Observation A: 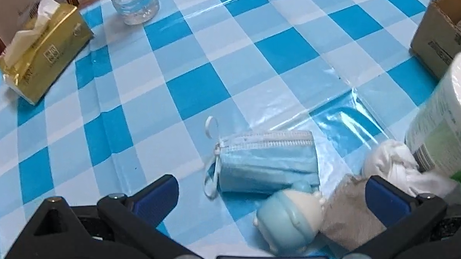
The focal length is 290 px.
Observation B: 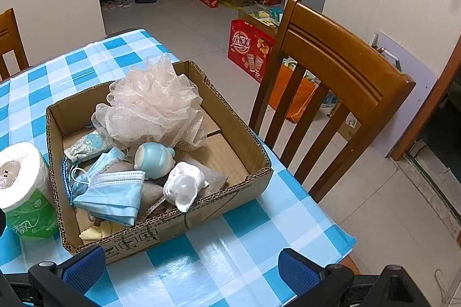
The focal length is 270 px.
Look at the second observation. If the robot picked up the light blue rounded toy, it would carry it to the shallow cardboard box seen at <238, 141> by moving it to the right in the frame.
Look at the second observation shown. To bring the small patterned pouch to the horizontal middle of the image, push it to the right.
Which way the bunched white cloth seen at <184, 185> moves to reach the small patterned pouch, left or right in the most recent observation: left.
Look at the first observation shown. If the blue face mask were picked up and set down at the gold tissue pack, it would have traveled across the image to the left.
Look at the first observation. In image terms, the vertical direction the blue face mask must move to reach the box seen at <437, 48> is up.
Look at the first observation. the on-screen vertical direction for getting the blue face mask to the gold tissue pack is up
